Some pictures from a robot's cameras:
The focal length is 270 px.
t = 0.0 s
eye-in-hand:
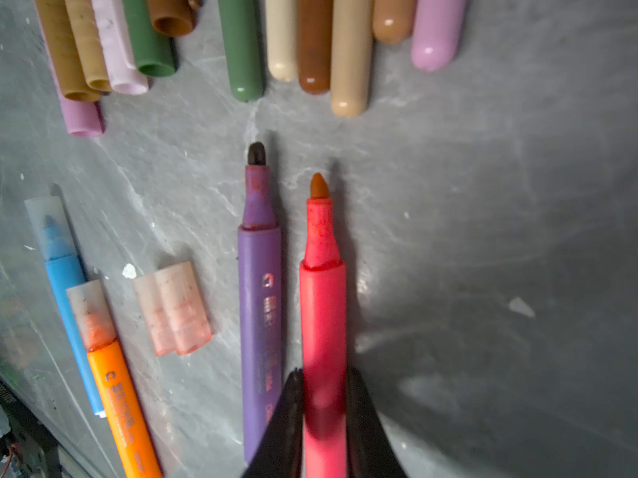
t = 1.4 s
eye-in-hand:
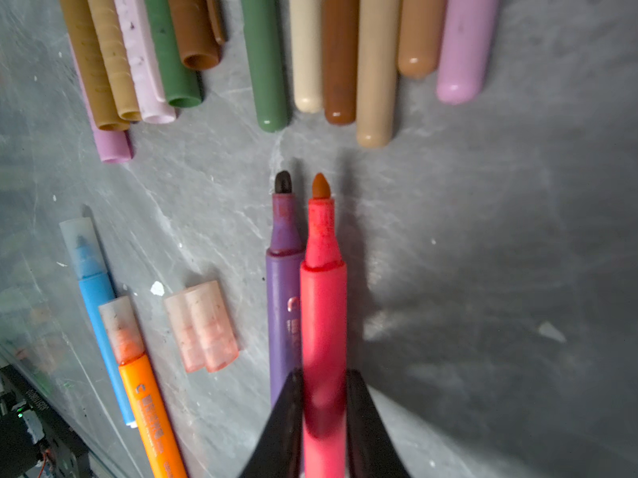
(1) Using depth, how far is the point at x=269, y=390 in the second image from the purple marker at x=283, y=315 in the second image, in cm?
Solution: It comes to 6 cm.
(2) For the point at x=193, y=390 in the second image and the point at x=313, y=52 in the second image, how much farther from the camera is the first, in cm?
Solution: Depth difference is 9 cm.
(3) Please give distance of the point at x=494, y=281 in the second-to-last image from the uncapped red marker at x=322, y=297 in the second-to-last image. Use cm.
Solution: They're about 5 cm apart.
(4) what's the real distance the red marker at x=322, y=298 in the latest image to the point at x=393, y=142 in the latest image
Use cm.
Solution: About 5 cm apart.
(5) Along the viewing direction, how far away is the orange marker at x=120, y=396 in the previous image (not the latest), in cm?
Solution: Estimated at 17 cm.
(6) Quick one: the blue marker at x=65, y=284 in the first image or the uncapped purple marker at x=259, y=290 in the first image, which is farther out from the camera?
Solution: the blue marker
